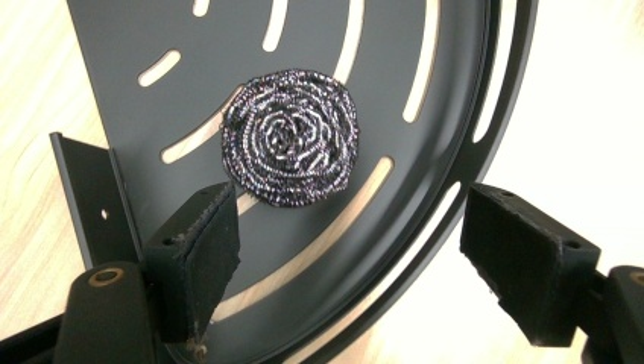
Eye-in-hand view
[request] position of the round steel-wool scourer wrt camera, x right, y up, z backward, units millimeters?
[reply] -13, 22, -126
